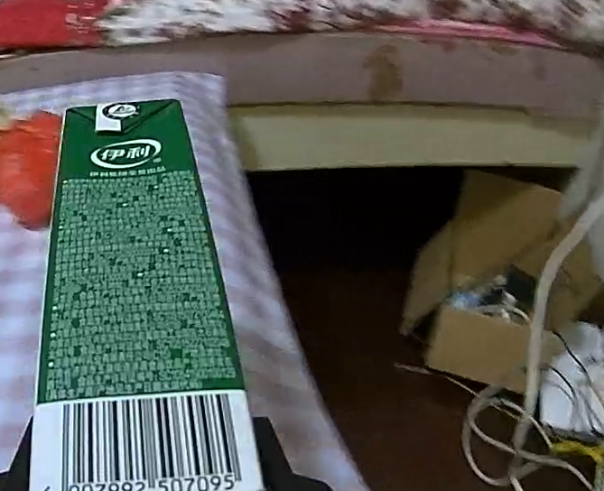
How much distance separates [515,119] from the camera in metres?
0.81

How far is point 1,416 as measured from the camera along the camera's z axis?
0.20 m

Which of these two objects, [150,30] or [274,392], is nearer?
[274,392]

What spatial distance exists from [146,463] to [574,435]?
0.80 metres

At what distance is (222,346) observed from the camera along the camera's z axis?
95 millimetres

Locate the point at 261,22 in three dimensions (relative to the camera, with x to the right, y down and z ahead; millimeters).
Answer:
(-37, -272, 640)

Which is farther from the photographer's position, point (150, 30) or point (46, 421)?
point (150, 30)

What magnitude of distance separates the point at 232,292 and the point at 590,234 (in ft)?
3.01

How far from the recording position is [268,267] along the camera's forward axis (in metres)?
0.34

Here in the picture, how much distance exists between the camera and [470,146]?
82.6 centimetres

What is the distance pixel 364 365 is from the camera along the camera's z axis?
0.84 m

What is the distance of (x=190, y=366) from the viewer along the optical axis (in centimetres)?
9.1

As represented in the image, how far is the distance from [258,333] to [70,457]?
7.70 inches

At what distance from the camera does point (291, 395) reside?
0.798 feet

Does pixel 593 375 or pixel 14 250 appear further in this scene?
pixel 593 375

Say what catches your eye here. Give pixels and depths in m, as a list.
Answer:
- green milk carton (141, 301): 0.100 m

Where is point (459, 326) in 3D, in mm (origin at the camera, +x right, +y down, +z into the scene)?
(236, 111, 786)

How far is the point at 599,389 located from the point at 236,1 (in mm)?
763
